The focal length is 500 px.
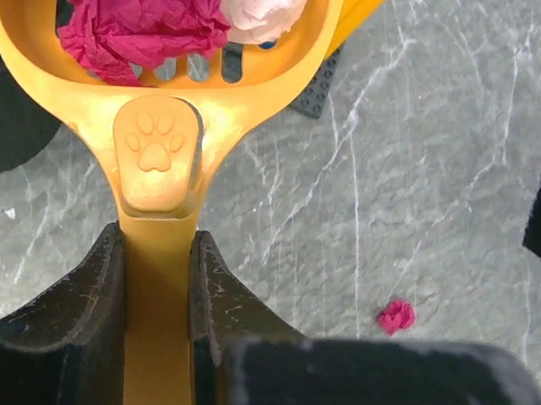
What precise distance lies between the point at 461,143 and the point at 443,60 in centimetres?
11.5

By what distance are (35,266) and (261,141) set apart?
28.2cm

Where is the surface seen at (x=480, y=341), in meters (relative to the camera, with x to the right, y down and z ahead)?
(0.241, 0.161, 0.634)

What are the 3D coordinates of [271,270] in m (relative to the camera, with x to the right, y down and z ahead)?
(-0.001, 0.074, 0.555)

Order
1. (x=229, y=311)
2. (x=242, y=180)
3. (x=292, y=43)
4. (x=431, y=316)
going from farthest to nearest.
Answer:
(x=431, y=316)
(x=242, y=180)
(x=292, y=43)
(x=229, y=311)

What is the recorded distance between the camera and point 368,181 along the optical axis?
2.026 ft

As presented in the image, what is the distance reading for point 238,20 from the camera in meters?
0.14

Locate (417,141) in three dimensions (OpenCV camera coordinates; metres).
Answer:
(0.179, -0.077, 0.653)

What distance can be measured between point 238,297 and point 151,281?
1.9 centimetres

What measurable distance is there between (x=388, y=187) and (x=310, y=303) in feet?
0.57

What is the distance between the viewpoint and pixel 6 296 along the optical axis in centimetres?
45.1

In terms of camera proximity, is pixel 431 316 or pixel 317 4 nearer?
pixel 317 4

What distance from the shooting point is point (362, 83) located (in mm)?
641

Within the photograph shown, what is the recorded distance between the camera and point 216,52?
0.469 ft

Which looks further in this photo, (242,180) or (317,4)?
(242,180)

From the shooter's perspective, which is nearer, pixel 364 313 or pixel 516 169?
pixel 364 313

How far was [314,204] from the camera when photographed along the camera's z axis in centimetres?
58.7

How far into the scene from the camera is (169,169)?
4.47 inches

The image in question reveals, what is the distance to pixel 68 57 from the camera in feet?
0.44

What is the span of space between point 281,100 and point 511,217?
624 millimetres

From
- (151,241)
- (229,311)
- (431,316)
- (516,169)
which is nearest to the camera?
(229,311)

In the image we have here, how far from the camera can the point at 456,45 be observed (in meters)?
0.70

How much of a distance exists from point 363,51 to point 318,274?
291 mm
